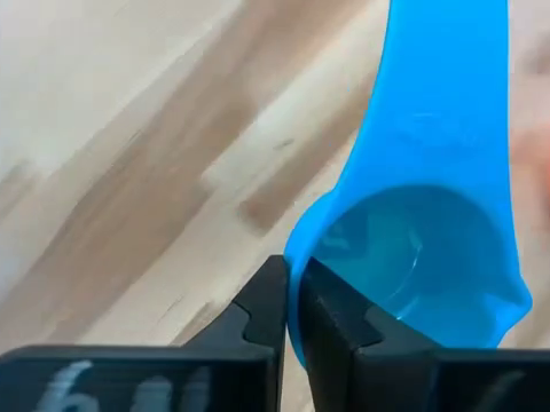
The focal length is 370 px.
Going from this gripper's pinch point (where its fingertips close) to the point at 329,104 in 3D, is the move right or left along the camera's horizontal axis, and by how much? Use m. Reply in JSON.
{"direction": "right", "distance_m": 0.022}

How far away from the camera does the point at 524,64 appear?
0.786 feet

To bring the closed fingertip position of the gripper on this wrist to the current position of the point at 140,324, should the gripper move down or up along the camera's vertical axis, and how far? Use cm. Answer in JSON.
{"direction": "down", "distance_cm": 3.2}

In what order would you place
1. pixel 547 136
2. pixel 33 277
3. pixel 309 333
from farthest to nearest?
pixel 547 136 → pixel 33 277 → pixel 309 333

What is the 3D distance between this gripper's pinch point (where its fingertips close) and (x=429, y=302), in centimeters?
4.6

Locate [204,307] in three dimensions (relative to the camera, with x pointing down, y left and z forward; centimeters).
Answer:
(4.7, 3.3, 17.1)

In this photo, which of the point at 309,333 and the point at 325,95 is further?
the point at 325,95

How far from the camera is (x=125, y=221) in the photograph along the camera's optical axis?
0.16 m

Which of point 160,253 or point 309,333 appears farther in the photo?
point 160,253

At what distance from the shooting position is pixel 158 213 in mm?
161

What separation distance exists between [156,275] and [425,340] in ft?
0.41

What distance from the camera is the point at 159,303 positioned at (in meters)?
0.16

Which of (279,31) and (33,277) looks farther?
(279,31)

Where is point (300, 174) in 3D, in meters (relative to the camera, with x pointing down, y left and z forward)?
(-0.016, -0.013, 0.186)

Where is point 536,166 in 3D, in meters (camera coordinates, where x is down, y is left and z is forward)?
(-0.026, -0.173, 0.250)

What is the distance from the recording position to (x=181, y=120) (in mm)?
162

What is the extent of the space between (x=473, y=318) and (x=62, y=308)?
0.497 feet

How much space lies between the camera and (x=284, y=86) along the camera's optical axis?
0.588 ft

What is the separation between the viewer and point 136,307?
16.0 cm

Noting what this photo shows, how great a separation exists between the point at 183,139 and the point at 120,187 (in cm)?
3.4

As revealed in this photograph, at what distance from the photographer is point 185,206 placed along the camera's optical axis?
6.49 inches

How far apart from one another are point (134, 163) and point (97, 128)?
2.0 cm

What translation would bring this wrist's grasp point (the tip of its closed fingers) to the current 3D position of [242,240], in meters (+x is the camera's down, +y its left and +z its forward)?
(-0.003, 0.021, 0.066)

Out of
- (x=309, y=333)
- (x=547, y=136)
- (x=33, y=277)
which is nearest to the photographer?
(x=309, y=333)

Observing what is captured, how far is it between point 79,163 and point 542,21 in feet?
0.94

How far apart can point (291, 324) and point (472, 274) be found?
0.06m

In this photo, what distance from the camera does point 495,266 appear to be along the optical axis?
10.8 cm
